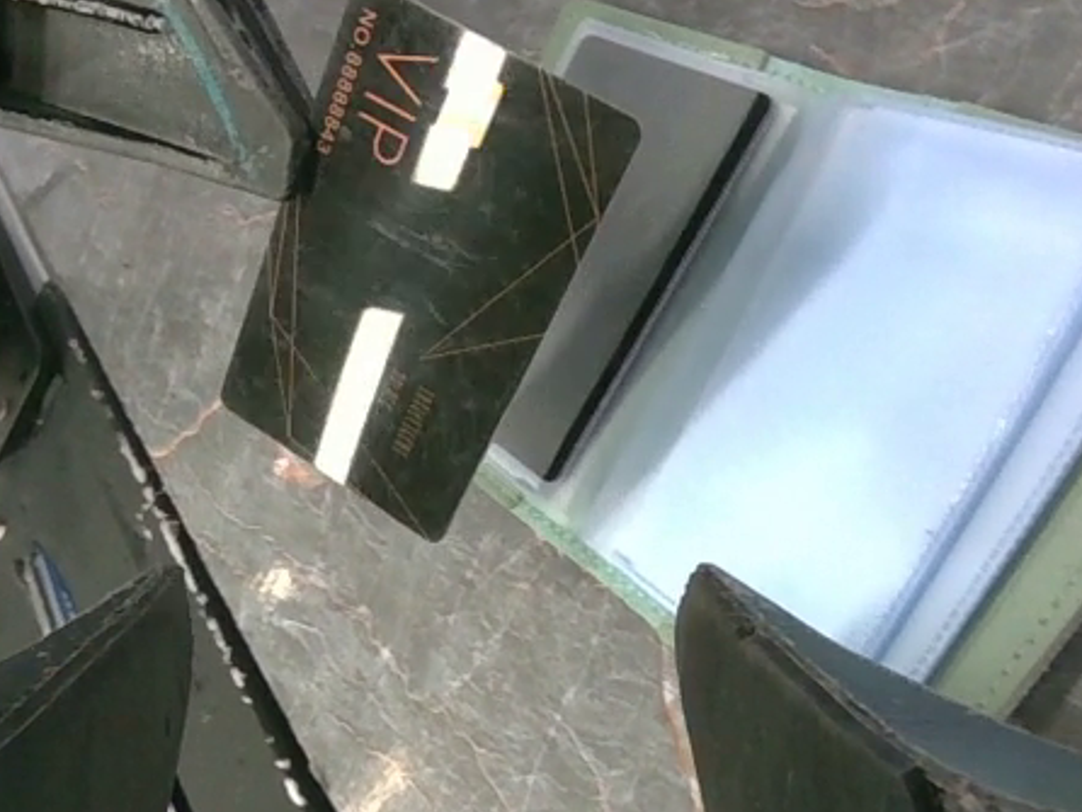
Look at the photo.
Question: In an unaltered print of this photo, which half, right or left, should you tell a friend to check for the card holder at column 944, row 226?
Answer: Right.

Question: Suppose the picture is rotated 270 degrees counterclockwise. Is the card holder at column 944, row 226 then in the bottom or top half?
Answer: Bottom.

